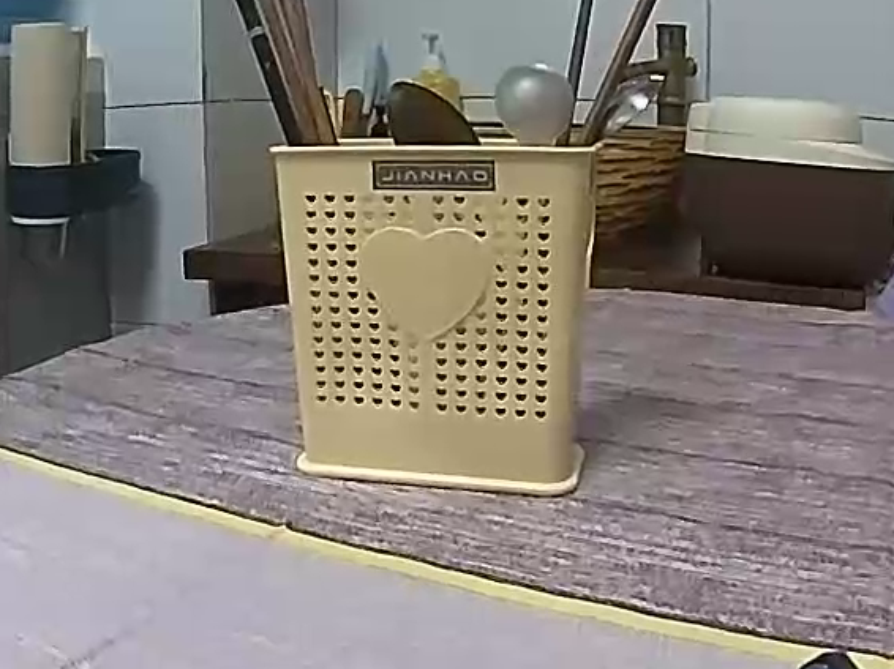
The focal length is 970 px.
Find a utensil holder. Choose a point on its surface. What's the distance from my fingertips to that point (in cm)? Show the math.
Where the fingertips would meet: pixel (405, 656), depth ≈ 12.9 cm
Utensil holder: pixel (433, 264), depth ≈ 41.4 cm
Forward = object depth - fingertip depth = 41.4 - 12.9 = 28.5 cm
Right of the fingertips ≈ 1.4 cm
Down from the fingertips ≈ -9.0 cm
Straight-line distance = √(forward² + right² + down²) = √(28.5² + 1.4² + (-9.0)²) = 29.9 cm
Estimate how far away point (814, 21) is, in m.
1.25
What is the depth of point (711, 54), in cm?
131.8
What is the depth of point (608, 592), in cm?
34.8
